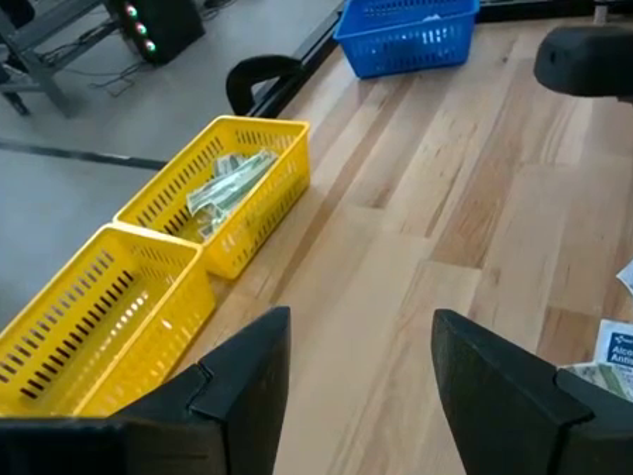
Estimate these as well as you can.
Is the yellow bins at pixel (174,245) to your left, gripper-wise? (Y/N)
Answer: Y
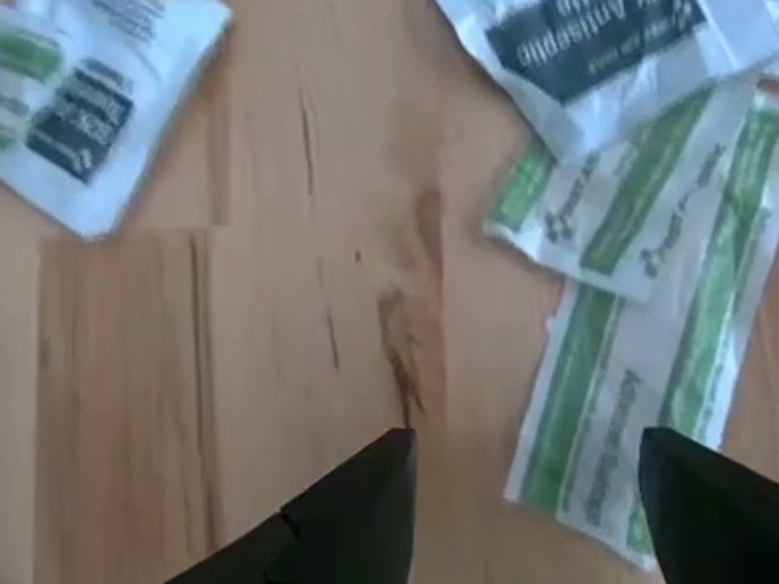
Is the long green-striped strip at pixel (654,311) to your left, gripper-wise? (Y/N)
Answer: N
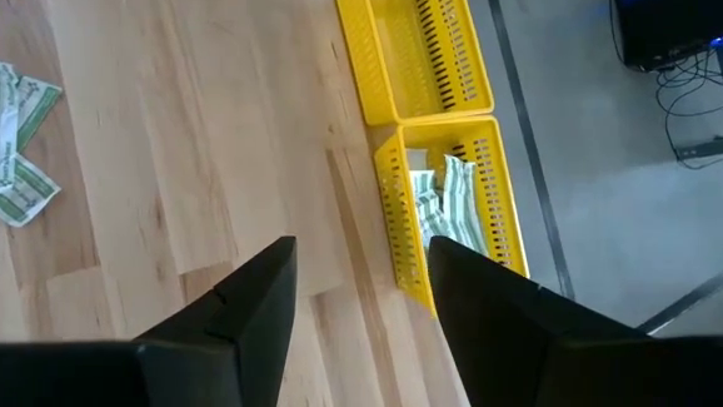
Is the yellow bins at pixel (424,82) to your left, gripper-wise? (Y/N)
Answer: N
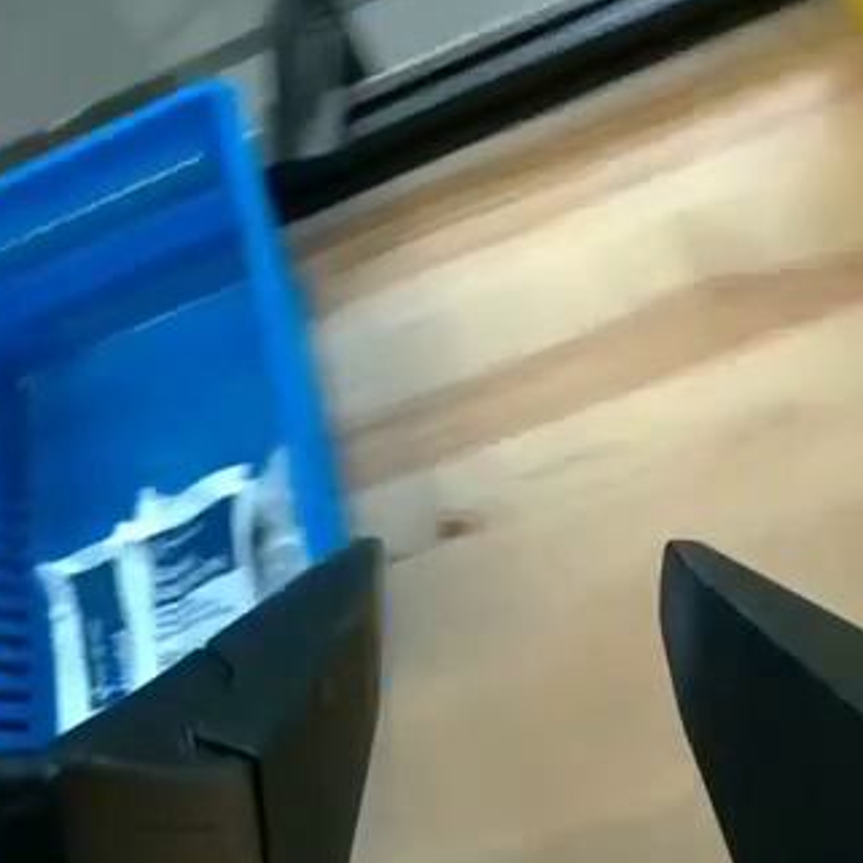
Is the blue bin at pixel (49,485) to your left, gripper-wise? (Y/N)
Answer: Y
